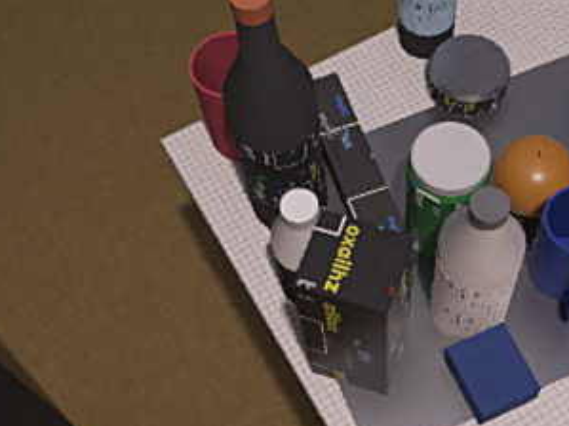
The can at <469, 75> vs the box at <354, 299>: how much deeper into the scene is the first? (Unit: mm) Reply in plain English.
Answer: Estimated 281 millimeters.
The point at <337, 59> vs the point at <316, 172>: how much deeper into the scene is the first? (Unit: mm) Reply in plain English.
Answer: Estimated 165 millimeters.
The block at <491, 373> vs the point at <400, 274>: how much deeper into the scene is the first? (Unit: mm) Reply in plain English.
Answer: Estimated 130 millimeters.
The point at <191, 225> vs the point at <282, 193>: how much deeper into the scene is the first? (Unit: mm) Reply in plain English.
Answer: Estimated 785 millimeters.
